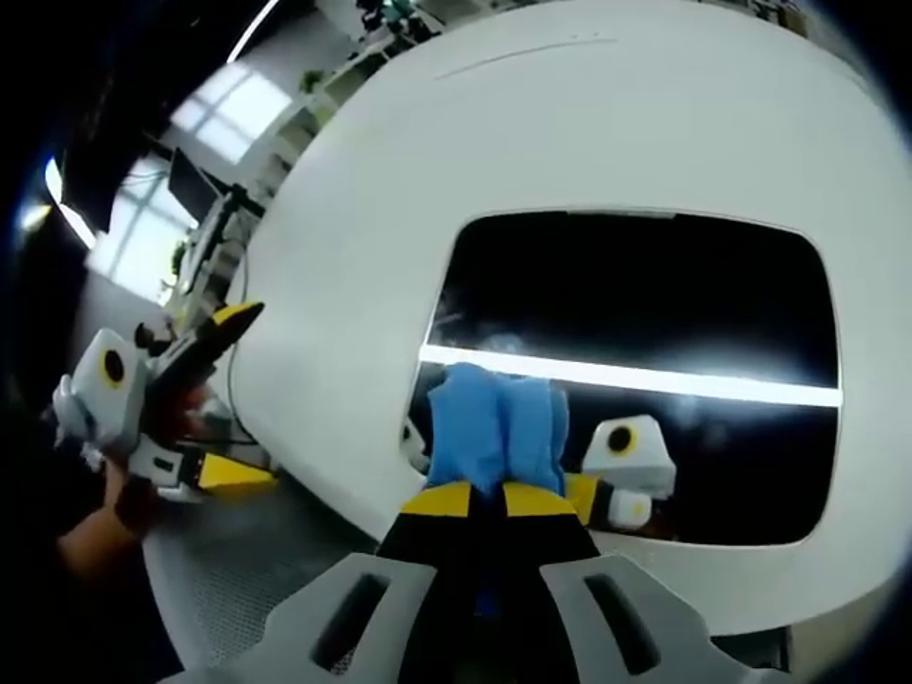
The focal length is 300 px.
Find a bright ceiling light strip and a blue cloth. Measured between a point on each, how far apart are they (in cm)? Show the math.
Bright ceiling light strip: pixel (590, 374), depth ~ 12.6 cm
Blue cloth: pixel (499, 423), depth ~ 11.4 cm
Difference across the image ~ 4.6 cm
Depth difference = 12.6 - 11.4 = 1.2 cm
Total distance = sqrt(difference across the image**2 + depth difference**2) = sqrt(4.6**2 + 1.2**2) = 4.8 cm
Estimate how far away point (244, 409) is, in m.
0.30
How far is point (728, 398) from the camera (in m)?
0.09
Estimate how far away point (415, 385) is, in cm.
17.0
